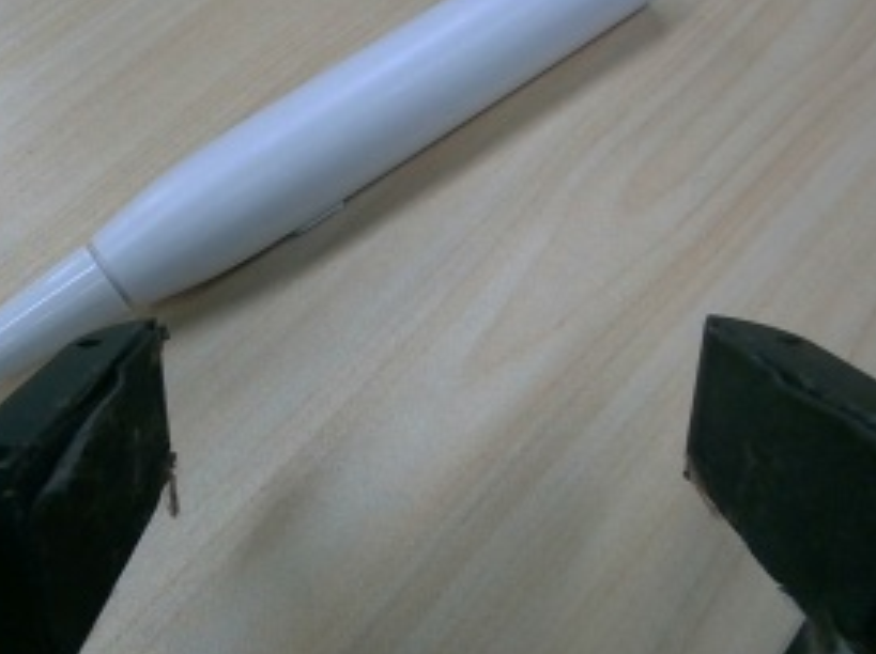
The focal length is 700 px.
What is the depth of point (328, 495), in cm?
12.2
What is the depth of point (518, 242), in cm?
14.7
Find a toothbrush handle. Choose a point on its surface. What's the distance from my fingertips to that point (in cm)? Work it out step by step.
Where the fingertips would meet: pixel (438, 344), depth ≈ 11.2 cm
Toothbrush handle: pixel (383, 104), depth ≈ 14.5 cm
Forward = object depth − fingertip depth = 14.5 − 11.2 = 3.3 cm
Right of the fingertips ≈ -0.8 cm
Down from the fingertips ≈ -4.8 cm
Distance = √(forward² + right² + down²) = √(3.3² + (-0.8)² + (-4.8)²) = 5.9 cm
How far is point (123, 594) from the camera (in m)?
0.12
